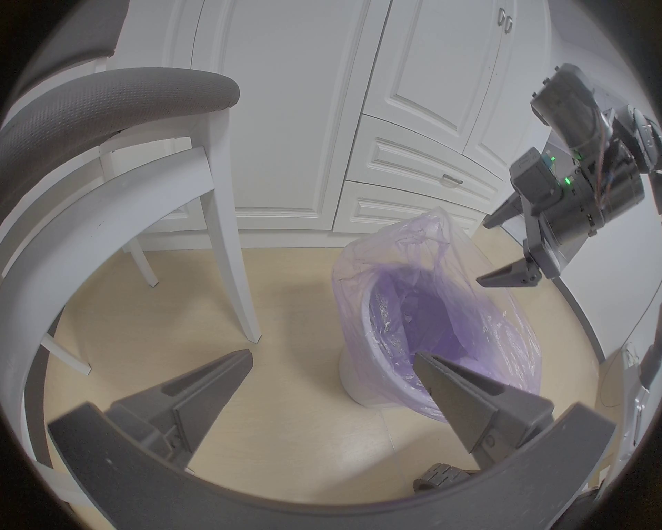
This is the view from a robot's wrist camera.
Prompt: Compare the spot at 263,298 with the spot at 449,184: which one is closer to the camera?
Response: the spot at 263,298

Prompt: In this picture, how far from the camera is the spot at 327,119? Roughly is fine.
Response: 35 centimeters

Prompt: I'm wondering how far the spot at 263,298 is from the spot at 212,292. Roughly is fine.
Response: 15 centimeters

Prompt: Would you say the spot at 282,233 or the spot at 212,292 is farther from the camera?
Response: the spot at 282,233

